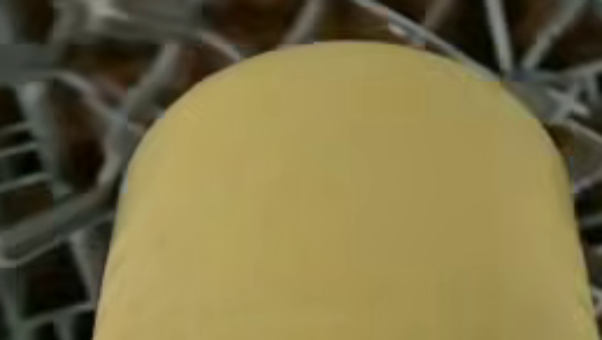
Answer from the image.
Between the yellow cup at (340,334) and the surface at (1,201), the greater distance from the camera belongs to the surface at (1,201).
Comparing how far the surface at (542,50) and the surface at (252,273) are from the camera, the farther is the surface at (542,50).
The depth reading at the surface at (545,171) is 99 mm.
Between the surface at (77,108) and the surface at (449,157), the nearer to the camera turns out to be the surface at (449,157).
